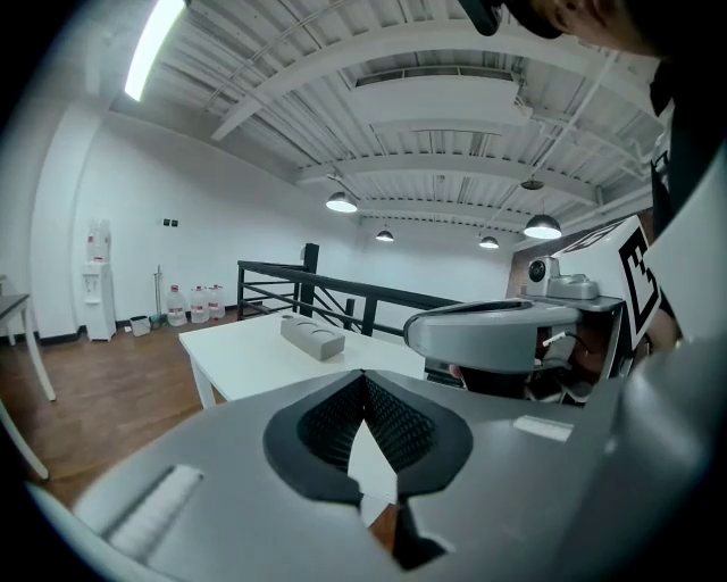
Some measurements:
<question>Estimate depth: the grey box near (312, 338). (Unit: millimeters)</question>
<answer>553 millimeters.</answer>
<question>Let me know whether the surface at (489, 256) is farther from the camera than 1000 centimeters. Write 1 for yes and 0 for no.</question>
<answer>0</answer>
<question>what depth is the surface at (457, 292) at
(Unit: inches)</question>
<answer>197.4 inches.</answer>
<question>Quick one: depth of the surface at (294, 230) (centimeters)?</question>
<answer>351.8 centimeters.</answer>
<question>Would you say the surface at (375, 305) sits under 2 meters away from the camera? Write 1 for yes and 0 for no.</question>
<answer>1</answer>
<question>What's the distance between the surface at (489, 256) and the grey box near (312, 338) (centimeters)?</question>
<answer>582.6 centimeters.</answer>
